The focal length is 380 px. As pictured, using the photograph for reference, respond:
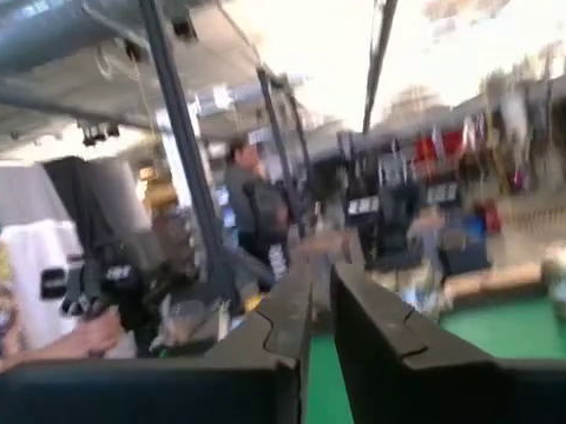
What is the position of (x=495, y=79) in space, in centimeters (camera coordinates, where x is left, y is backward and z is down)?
(-233.6, -415.6, -145.5)

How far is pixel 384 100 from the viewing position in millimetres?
4300

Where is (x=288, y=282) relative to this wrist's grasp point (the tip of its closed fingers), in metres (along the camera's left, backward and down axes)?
(0.010, 0.025, -0.003)

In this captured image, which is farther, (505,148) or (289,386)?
(505,148)

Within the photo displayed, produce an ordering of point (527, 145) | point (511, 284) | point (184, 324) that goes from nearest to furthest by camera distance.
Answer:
point (511, 284) < point (184, 324) < point (527, 145)

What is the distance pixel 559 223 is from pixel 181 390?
4456 millimetres

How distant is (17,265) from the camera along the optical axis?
7.667 ft

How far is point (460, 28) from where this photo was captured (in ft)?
13.126

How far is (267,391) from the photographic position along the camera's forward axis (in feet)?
0.119

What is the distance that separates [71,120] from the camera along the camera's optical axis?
3904 millimetres

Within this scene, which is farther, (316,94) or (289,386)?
(316,94)

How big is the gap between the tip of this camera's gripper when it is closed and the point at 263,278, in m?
0.723

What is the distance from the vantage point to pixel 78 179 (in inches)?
71.40

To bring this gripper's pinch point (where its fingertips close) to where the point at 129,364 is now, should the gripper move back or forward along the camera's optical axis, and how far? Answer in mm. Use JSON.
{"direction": "back", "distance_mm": 74}

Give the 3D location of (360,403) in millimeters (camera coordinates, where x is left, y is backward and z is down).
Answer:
(-18, -87, 44)

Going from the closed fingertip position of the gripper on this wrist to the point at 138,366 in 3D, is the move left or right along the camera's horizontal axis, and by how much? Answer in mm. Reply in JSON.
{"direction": "left", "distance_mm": 25}

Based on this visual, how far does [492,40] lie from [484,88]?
1.618 feet

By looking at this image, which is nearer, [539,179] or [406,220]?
[406,220]

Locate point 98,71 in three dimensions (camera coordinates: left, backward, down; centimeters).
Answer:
(161.4, -334.4, -123.2)

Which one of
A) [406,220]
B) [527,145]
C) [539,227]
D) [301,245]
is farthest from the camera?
[527,145]

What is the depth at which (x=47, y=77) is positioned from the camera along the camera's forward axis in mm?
3257

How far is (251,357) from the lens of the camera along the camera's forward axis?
5.6 cm

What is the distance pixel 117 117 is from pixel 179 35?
1381 millimetres

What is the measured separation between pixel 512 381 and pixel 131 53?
3774mm

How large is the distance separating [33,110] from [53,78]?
0.324 metres

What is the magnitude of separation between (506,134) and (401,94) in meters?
1.266

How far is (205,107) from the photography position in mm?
4132
